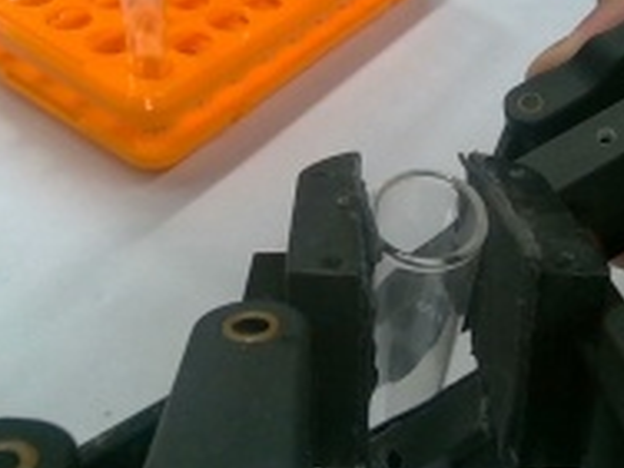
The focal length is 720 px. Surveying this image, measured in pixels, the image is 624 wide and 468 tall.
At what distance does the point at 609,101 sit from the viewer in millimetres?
130

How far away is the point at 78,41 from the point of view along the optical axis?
27.9 centimetres

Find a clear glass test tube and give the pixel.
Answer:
[413,290]

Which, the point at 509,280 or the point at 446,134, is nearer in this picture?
the point at 509,280

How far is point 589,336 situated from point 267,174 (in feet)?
0.790

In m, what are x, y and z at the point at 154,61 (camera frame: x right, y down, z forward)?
(-0.058, -0.064, 0.265)

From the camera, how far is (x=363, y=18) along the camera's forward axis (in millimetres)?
367

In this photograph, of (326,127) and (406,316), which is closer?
(406,316)

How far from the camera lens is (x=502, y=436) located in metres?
0.088

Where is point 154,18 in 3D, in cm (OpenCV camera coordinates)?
(-5.4, -7.5, 24.8)

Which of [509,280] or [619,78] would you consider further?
[619,78]

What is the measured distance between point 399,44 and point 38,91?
0.188m

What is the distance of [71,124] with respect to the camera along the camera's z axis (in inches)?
11.72

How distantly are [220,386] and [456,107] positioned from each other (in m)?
0.311

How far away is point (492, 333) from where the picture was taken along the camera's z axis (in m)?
0.091

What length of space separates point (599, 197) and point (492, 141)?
0.223m

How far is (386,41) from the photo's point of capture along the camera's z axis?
1.276 ft

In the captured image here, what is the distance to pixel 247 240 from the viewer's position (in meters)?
0.286
